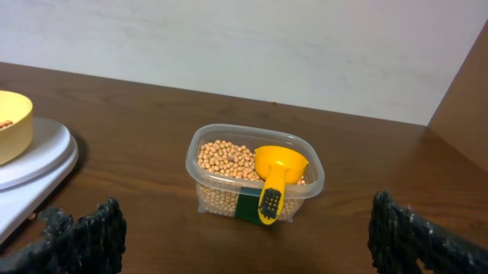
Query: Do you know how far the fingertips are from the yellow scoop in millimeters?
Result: It measures 206 mm.
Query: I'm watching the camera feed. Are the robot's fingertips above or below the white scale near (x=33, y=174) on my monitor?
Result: The robot's fingertips appear below the white scale near (x=33, y=174) in the photo.
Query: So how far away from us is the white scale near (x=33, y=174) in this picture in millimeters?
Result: Roughly 264 mm.
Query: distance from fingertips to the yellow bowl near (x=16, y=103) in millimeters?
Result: 353 mm from the fingertips.
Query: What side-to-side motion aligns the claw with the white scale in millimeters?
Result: 226 mm to the left, more or less.
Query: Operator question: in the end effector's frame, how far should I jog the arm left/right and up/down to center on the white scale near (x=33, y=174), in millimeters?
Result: It's 226 mm to the left and 77 mm down in the gripper's frame.
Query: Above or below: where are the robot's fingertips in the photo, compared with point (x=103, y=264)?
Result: In the photo, the robot's fingertips are above point (x=103, y=264).
